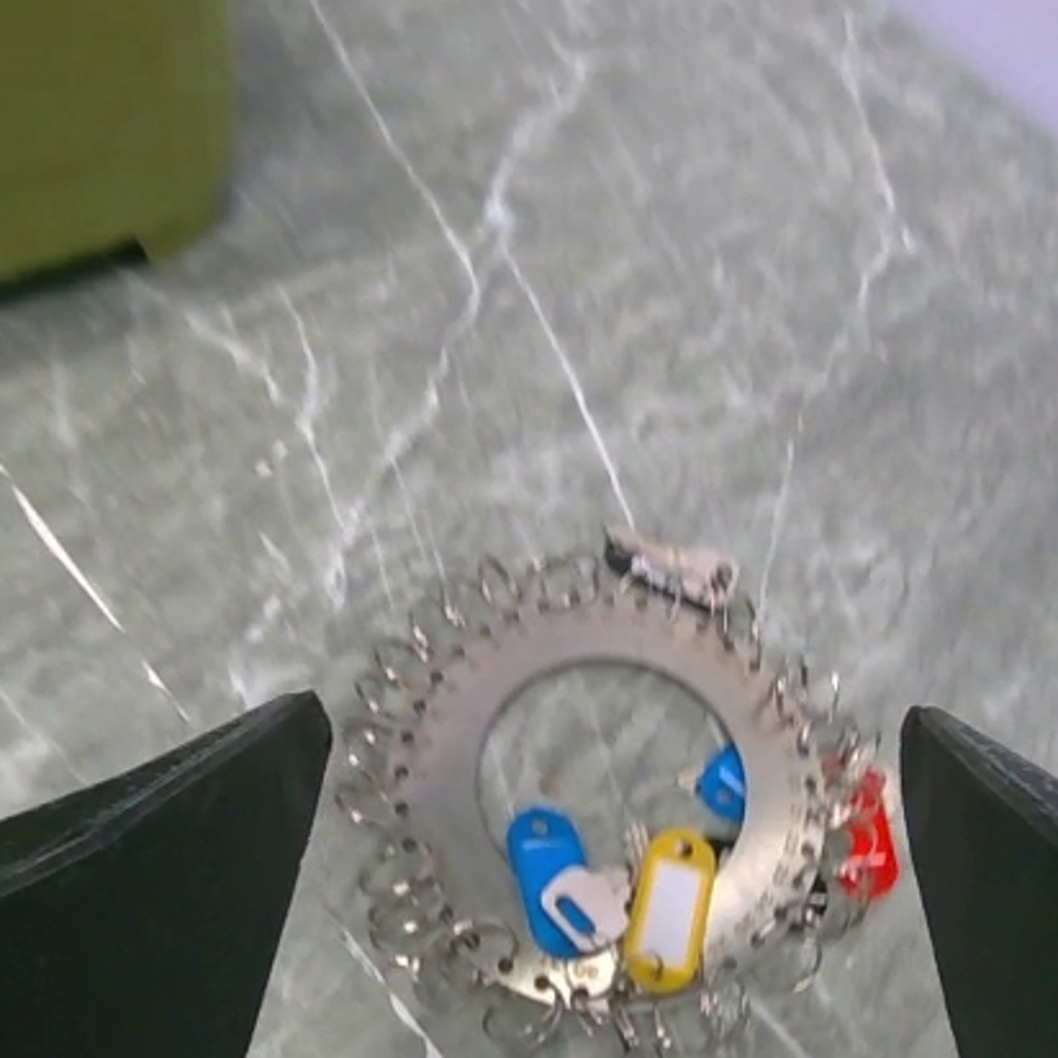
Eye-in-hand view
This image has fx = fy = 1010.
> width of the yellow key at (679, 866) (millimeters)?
roughly 21 millimeters
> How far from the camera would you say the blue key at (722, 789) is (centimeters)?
Depth: 33.1 centimeters.
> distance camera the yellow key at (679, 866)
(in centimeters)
Depth: 30.4 centimeters.
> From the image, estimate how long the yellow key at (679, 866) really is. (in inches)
I make the yellow key at (679, 866) about 1.9 inches.
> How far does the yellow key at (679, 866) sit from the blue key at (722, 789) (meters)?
approx 0.036 meters
